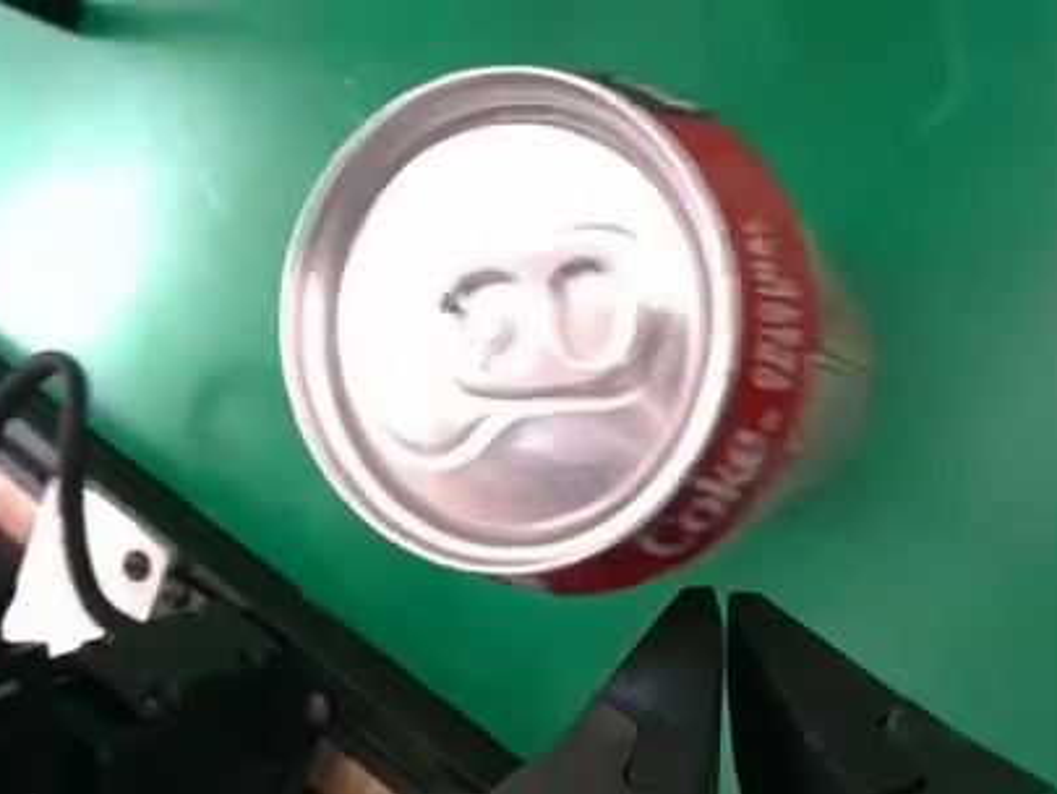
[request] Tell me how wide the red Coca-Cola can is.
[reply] Approximately 2.4 in.
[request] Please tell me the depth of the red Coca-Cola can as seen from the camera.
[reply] 3.5 in or so.
